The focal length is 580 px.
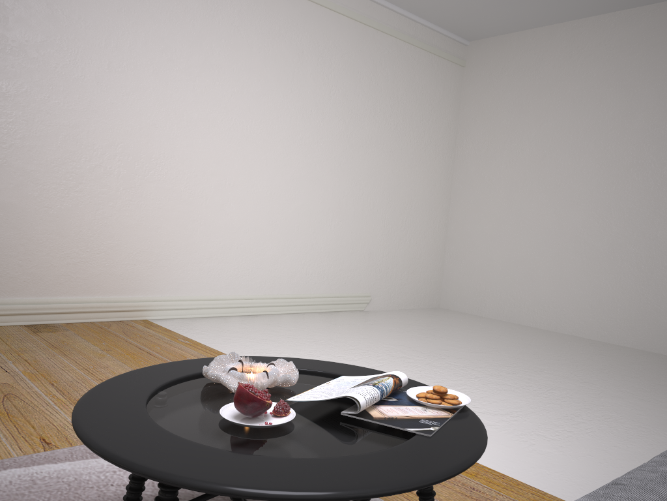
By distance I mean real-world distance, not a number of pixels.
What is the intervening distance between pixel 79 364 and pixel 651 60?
537cm

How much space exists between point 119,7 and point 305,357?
9.36 feet

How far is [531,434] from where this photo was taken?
2706 millimetres

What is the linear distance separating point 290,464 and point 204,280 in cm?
399

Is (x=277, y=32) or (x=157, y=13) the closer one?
(x=157, y=13)

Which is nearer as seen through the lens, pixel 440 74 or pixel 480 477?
pixel 480 477

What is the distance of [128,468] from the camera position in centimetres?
98

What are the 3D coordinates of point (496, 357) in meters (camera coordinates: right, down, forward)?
(1.06, 0.81, 4.38)

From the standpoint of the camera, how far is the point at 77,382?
281cm

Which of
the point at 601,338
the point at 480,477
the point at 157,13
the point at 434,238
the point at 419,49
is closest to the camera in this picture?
the point at 480,477

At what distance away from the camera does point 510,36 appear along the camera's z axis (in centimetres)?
649

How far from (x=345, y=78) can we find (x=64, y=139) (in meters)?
2.72

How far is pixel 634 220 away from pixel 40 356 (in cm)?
499

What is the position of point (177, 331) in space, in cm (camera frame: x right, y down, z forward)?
(-132, 59, 425)

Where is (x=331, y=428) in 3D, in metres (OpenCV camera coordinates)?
(-0.05, 0.39, 1.27)

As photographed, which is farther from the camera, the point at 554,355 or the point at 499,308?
the point at 499,308

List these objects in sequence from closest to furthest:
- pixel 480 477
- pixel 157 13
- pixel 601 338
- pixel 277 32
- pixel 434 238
pixel 480 477
pixel 157 13
pixel 277 32
pixel 601 338
pixel 434 238

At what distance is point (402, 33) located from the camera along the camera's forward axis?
20.2 feet

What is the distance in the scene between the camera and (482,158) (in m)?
6.70

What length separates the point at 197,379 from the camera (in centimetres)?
154

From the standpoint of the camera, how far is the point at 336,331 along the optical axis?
4.87 metres

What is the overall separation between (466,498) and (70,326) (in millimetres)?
3171

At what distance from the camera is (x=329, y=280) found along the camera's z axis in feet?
19.0
